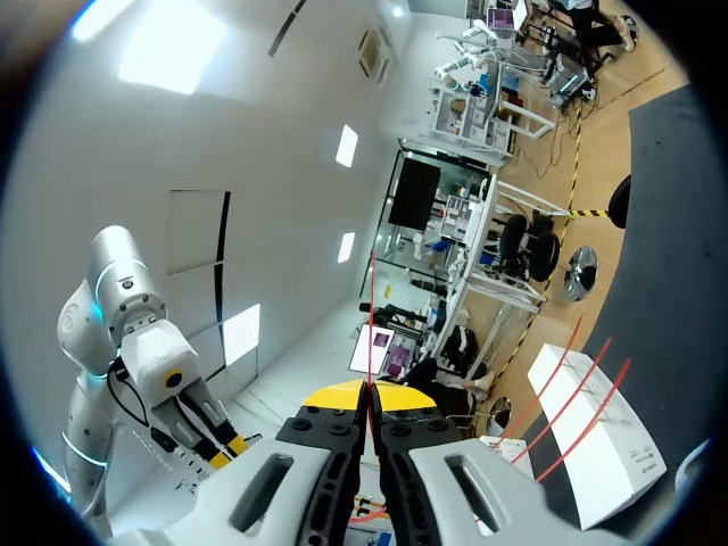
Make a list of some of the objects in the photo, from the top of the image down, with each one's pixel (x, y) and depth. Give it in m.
1. black monitor: [418, 181]; 1.971 m
2. white table: [512, 291]; 1.717 m

